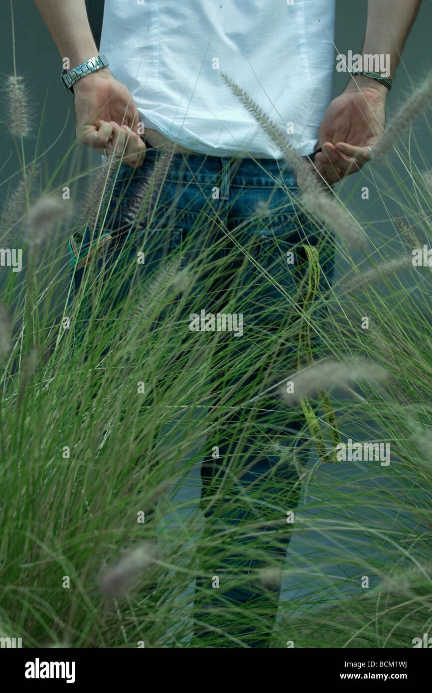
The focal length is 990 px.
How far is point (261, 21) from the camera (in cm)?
155.2
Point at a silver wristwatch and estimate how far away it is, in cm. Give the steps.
Pixel: (82, 71)
Edges: (62, 83), (106, 58)
Size in pixels = √((106 - 62)² + (83 - 58)²) = 51 px
Physical size ≈ 7.5 cm
Depth = focal length × physical size / size in pixels = 990 × 7.5 / 51 = 145.6 cm
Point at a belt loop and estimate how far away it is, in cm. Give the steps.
Pixel: (225, 179)
Edges: (224, 199), (226, 159)
Size in pixels = √((226 - 224)² + (199 - 159)²) = 40 px
Physical size ≈ 6.1 cm
Depth = focal length × physical size / size in pixels = 990 × 6.1 / 40 = 151.0 cm
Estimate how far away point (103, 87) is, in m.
1.457
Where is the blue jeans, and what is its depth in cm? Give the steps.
Pixel: (264, 307)
Edges: (216, 159), (261, 647)
Size in pixels = √((261 - 216)² + (647 - 159)²) = 490 px
Physical size ≈ 72.4 cm
Depth = focal length × physical size / size in pixels = 990 × 72.4 / 490 = 146.3 cm
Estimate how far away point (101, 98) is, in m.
1.460
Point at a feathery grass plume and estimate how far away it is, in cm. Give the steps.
Pixel: (277, 137)
Edges: (222, 72), (319, 188)
Size in pixels = √((319 - 222)² + (188 - 72)²) = 151 px
Physical size ≈ 19.9 cm
Depth = focal length × physical size / size in pixels = 990 × 19.9 / 151 = 130.5 cm
